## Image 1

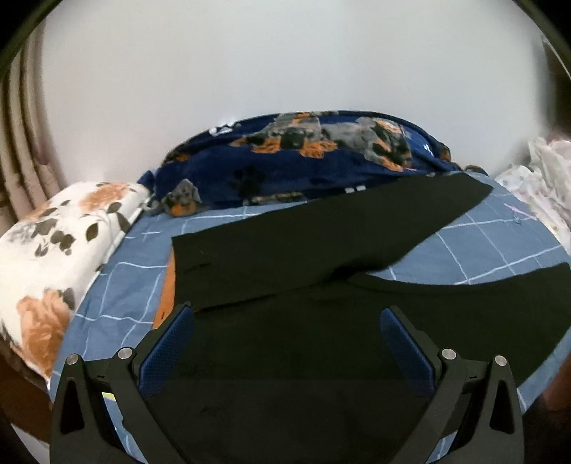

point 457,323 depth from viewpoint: 18.7 cm
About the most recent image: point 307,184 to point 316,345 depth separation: 24.8 cm
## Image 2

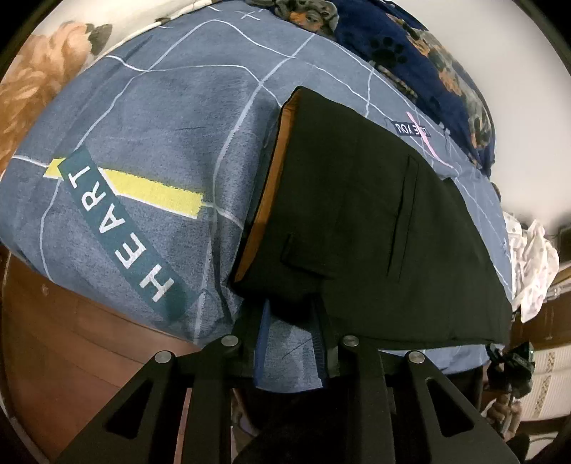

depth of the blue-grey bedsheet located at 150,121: 12.5 cm
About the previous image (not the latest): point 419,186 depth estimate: 43.8 cm
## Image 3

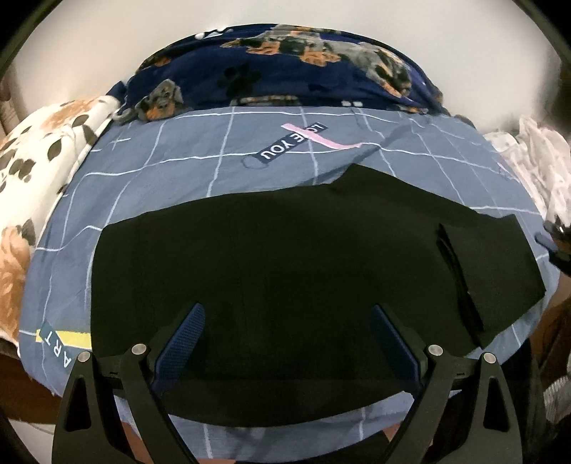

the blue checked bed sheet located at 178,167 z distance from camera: 25.9 cm
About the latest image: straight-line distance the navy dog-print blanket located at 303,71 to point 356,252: 35.7 cm
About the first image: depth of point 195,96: 47.4 cm
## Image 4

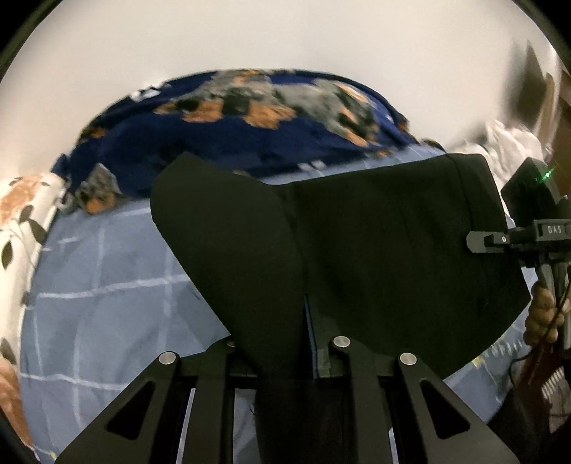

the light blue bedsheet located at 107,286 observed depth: 21.1 cm
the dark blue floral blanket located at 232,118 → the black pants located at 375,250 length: 29.1 cm
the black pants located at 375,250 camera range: 14.7 cm
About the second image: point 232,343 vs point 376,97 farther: point 376,97
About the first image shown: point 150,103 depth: 45.8 cm
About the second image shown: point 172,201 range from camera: 12.3 cm
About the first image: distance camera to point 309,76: 46.5 cm
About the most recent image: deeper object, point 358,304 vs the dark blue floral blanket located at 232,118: the dark blue floral blanket located at 232,118
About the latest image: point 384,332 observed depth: 12.5 cm
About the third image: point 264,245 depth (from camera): 16.6 cm
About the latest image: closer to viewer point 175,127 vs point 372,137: point 175,127
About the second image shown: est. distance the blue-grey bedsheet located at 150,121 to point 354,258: 18.0 cm
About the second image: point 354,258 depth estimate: 13.8 cm
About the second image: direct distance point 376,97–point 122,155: 33.9 cm
